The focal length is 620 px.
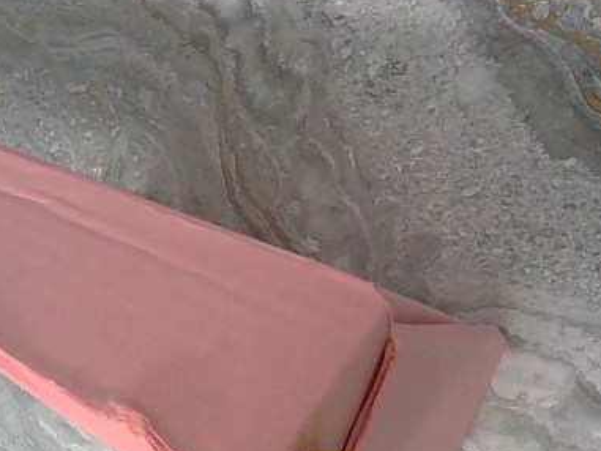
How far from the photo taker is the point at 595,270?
175 mm

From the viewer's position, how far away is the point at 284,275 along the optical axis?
0.107 meters

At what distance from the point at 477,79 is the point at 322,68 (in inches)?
2.21

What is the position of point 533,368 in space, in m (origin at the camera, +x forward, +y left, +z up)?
(0.179, -0.069, -0.042)

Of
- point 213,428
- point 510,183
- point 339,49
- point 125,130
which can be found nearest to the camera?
point 213,428

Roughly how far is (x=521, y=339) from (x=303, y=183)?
0.091 metres

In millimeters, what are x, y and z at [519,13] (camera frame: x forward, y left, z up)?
(194, -68, 66)

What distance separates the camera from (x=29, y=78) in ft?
0.994

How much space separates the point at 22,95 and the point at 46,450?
0.555 feet

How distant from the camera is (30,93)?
0.301m

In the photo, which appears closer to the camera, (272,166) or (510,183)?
(510,183)

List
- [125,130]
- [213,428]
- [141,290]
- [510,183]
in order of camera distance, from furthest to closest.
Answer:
[125,130], [510,183], [141,290], [213,428]

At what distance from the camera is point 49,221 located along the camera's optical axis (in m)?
0.126

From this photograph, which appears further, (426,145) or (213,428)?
(426,145)

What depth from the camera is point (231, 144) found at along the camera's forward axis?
9.47 inches

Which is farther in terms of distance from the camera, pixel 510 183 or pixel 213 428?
pixel 510 183

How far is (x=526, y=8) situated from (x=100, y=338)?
0.163 meters

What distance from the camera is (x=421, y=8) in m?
0.210

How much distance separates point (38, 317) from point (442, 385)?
87 millimetres

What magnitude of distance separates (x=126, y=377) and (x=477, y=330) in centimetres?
10.2

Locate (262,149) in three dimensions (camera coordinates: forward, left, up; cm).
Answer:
(23.3, 1.4, 2.8)

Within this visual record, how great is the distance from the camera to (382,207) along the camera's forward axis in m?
0.208

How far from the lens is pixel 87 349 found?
0.098 meters
